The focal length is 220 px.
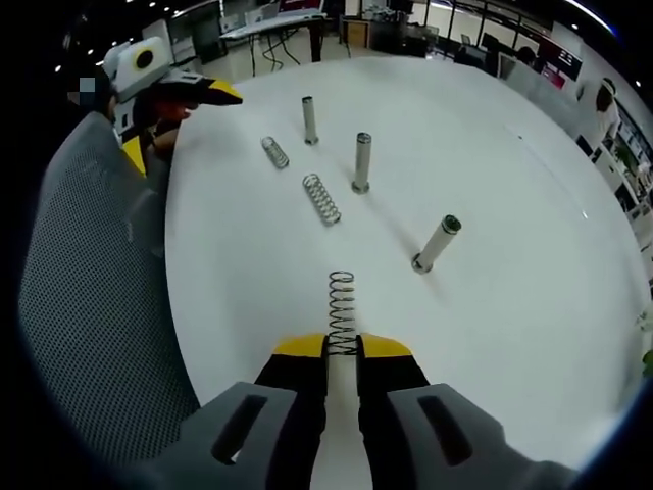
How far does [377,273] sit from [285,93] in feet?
1.217

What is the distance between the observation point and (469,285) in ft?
0.487

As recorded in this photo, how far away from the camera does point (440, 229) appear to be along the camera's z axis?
11.7 centimetres

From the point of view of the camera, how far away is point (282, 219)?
0.606 feet

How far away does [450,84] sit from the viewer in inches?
15.47

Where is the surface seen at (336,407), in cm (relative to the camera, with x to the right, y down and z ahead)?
(0.2, 10.9, 11.1)

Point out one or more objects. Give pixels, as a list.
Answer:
- grey mesh chair (97, 296)

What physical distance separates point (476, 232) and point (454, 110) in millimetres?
286

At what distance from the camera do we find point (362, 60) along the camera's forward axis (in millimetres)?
455

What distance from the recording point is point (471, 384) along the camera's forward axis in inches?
4.29

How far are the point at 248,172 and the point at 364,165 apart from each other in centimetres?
13.1

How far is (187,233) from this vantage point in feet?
0.602

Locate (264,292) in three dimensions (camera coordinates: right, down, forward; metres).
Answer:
(-0.052, 0.038, 0.153)

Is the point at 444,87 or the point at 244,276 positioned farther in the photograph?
the point at 444,87

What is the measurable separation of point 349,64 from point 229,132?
0.395 m

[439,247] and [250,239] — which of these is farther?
[250,239]

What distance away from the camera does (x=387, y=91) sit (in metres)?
0.328

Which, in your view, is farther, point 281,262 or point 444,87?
point 444,87
